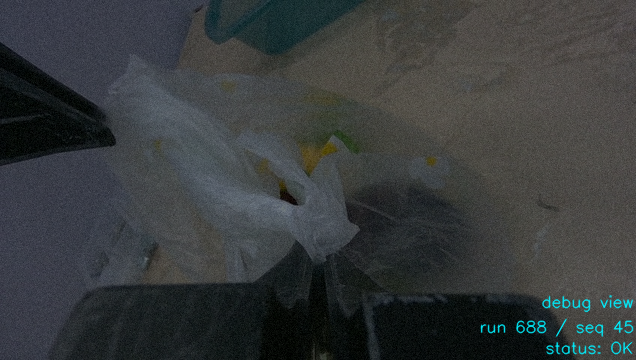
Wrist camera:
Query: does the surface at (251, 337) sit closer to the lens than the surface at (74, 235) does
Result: yes
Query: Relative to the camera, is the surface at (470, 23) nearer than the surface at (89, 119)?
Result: no
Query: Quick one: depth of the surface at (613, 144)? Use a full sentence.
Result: The scene depth at the surface at (613, 144) is 190 mm.
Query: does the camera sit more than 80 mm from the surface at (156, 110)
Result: yes
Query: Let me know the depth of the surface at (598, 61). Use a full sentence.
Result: The camera is separated from the surface at (598, 61) by 208 mm.
